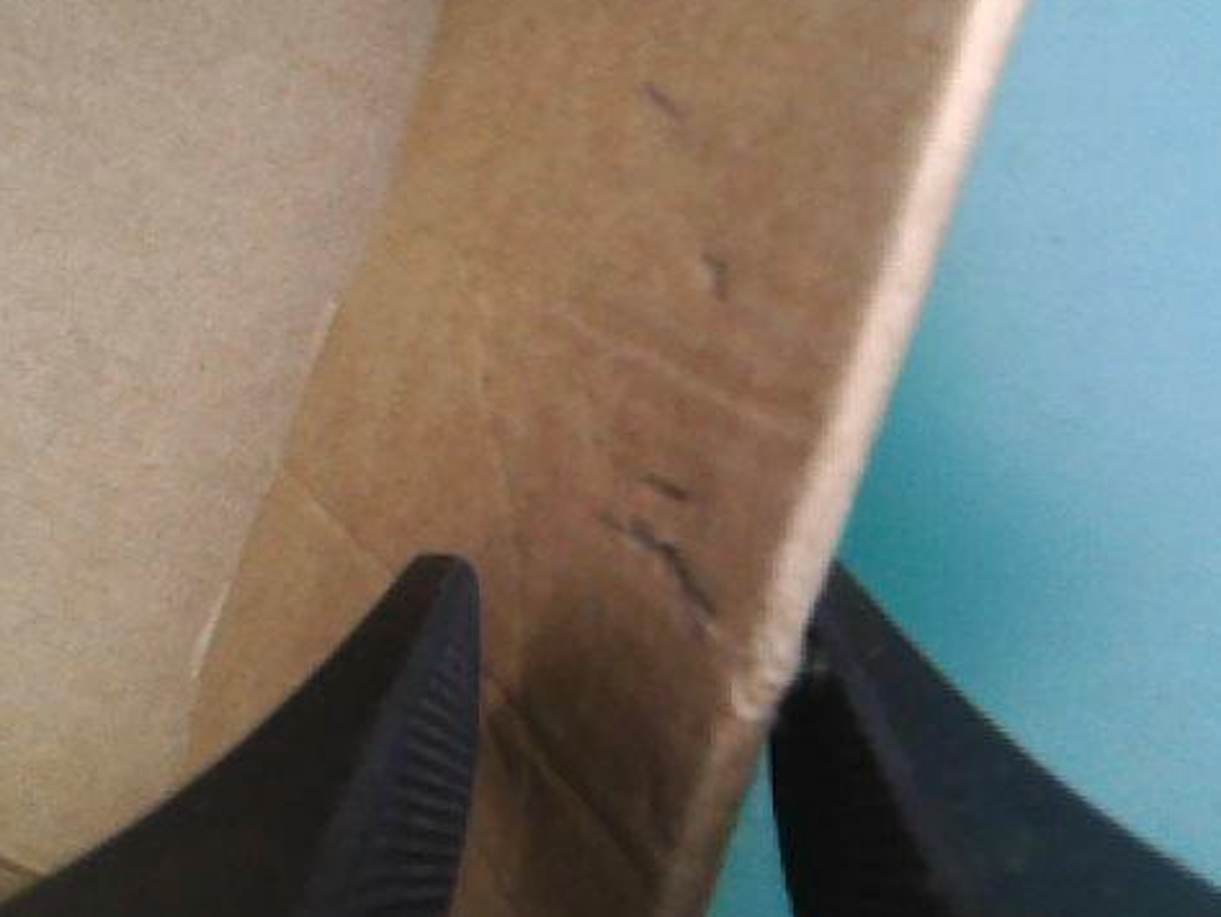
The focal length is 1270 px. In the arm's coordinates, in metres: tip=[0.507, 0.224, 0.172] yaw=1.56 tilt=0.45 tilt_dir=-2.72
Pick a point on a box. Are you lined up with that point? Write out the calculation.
Box: at (294, 207)
Going straight down, the gripper lands at: (624, 648)
Gap right in the picture ~ -0.070 m
Gap up in the picture ~ 0.052 m
Picture right, in the arm's axes = (cos(yaw), sin(yaw)) = (cos(1.56), sin(1.56)) = (0.011, 1.000)
Picture up, in the arm's axes = (-sin(yaw), cos(yaw)) = (-1.000, 0.011)
Move = gap right * picture right + gap up * picture up = -0.070 * (0.011, 1.000) + 0.052 * (-1.000, 0.011) = (-0.053, -0.069) m
Target = tip + move = (0.507, 0.224) + (-0.053, -0.069) = (0.454, 0.155) m
Distance to move = sqrt((-0.053)**2 + (-0.069)**2) = 0.087 m
Lined up (within 0.02 m)? 0.087 >= 0.02, so no
